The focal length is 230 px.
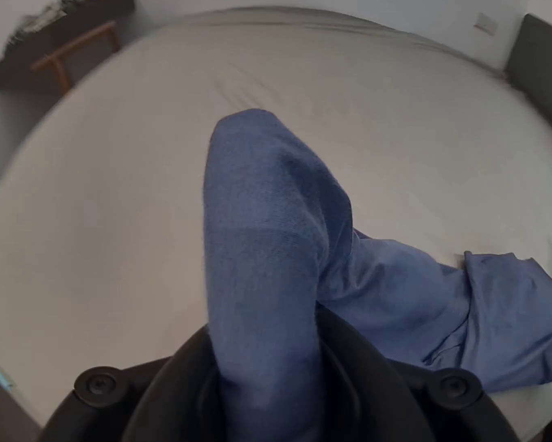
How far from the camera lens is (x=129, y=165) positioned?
281 millimetres

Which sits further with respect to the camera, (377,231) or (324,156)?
(324,156)

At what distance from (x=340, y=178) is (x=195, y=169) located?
18.4 centimetres

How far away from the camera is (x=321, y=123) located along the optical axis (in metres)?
0.331

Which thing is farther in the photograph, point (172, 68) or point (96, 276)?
point (172, 68)

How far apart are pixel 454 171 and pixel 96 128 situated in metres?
0.638

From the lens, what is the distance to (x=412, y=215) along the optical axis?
9.84 inches

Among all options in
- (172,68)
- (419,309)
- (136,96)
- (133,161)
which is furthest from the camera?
(172,68)

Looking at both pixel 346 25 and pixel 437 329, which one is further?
pixel 346 25

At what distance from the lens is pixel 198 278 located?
0.695ft

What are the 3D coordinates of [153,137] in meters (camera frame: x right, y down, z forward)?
(-0.191, -0.125, 0.310)

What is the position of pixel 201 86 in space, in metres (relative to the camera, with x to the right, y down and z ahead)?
(-0.150, -0.261, 0.387)

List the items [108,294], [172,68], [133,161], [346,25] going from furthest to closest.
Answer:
[346,25], [172,68], [133,161], [108,294]

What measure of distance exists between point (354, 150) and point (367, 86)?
22.6 centimetres

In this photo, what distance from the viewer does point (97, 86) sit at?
1.397ft

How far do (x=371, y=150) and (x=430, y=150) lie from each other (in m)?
0.119

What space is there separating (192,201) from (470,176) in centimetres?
42.2

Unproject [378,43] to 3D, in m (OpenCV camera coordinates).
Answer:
(0.368, -0.619, 0.600)

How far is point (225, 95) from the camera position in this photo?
1.206 ft

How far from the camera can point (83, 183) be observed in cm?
26.4

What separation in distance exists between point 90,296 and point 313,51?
694 millimetres

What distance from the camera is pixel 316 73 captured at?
0.425 meters

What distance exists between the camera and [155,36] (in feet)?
2.090
